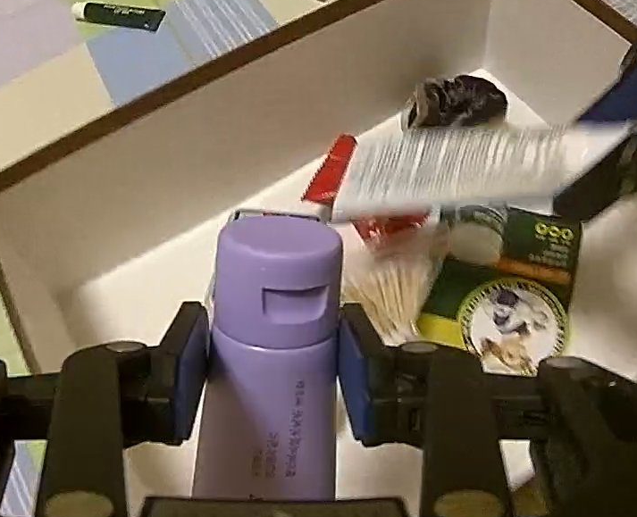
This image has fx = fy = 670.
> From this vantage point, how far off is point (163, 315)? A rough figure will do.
38 centimeters.
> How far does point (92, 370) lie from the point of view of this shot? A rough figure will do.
9 centimeters.
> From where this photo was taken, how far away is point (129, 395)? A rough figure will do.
10 centimeters.
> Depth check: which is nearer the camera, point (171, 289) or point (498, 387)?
Point (498, 387).
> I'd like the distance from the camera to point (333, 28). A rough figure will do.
35 centimeters.
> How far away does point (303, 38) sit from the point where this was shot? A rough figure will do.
34 centimeters.
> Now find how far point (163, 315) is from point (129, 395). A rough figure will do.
28 centimeters.
